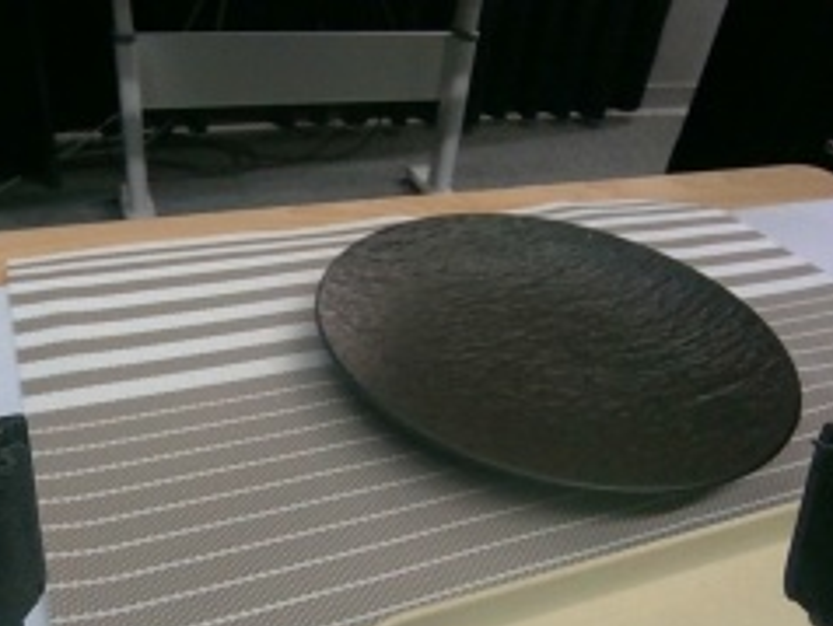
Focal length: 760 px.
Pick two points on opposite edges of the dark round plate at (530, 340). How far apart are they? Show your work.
Real size ≈ 20.1 cm
Edge pixels: (322, 282), (791, 423)
Size in the image = √((791 - 322)² + (423 - 282)²) = 490 px
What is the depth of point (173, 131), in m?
2.08
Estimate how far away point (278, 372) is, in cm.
32.8
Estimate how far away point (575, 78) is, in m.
2.40
